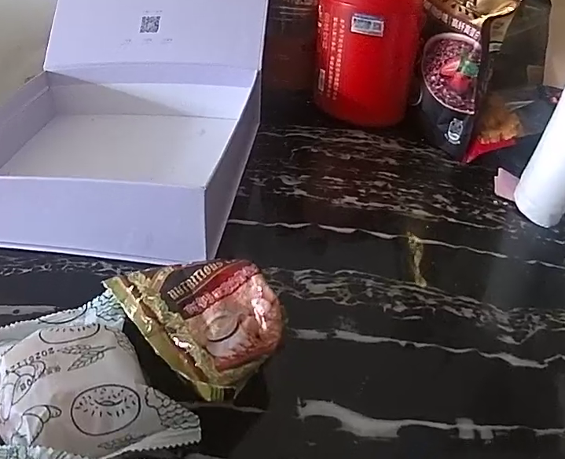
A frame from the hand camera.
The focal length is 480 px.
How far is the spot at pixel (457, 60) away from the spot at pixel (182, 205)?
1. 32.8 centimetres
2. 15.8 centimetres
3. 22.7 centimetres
1

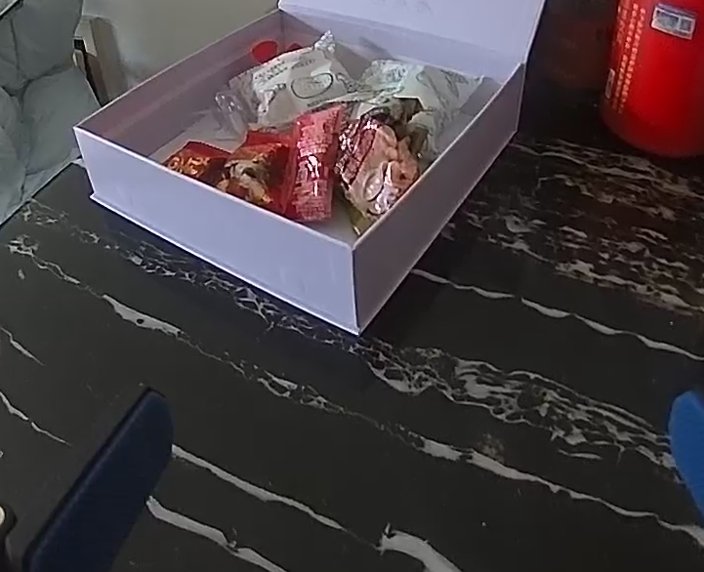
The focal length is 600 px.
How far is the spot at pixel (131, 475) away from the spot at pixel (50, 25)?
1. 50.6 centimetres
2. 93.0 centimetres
2

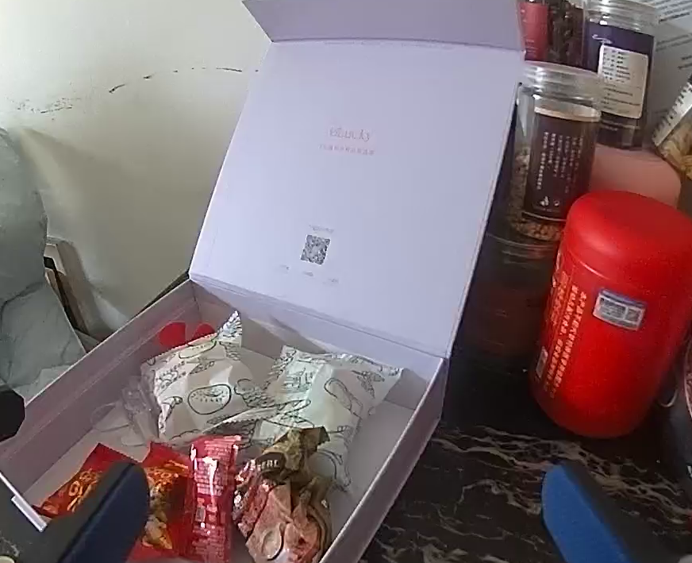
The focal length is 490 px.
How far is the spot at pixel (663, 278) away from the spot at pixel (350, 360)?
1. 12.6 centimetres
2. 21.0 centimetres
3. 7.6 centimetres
2

